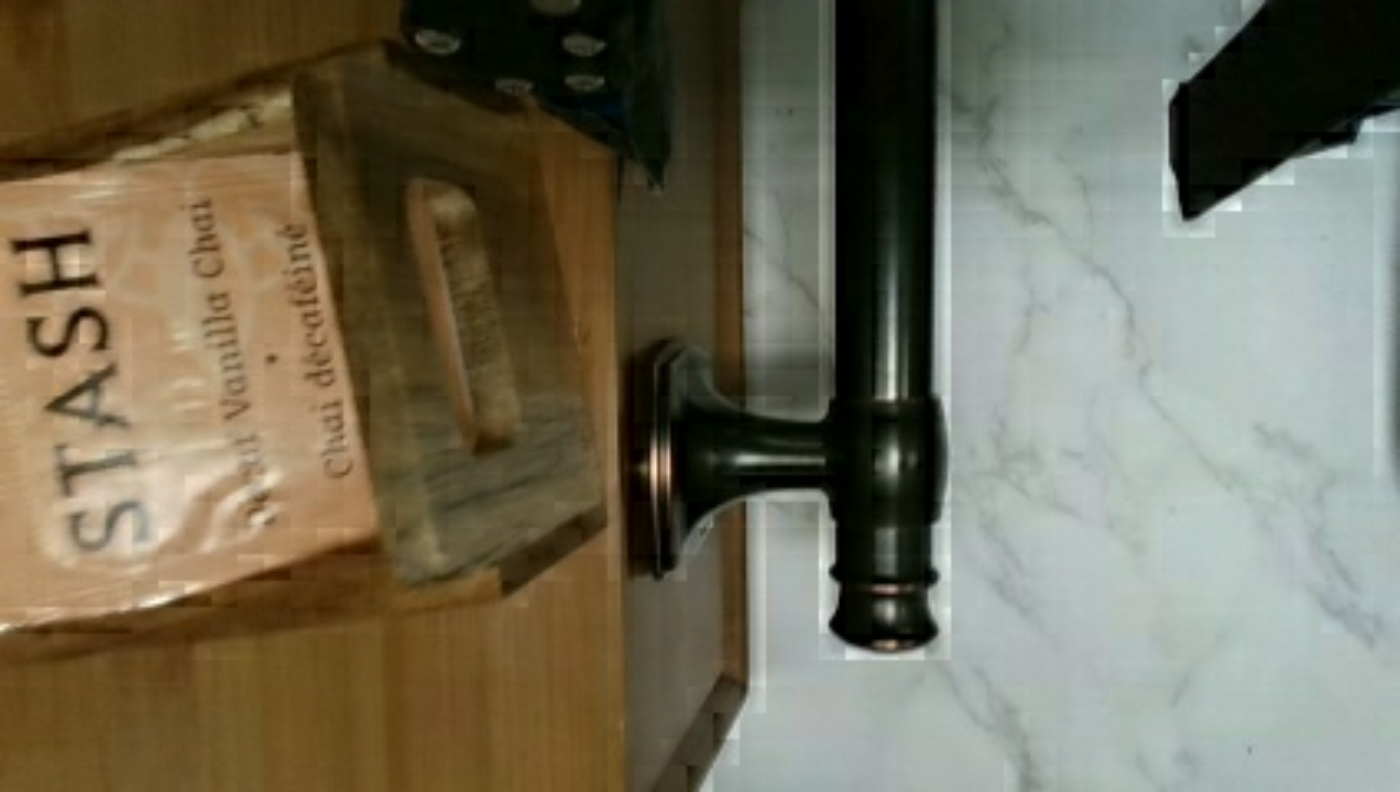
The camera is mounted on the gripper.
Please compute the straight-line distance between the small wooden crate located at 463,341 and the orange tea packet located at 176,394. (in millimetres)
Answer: 43 mm
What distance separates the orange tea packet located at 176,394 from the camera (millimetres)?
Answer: 153 mm
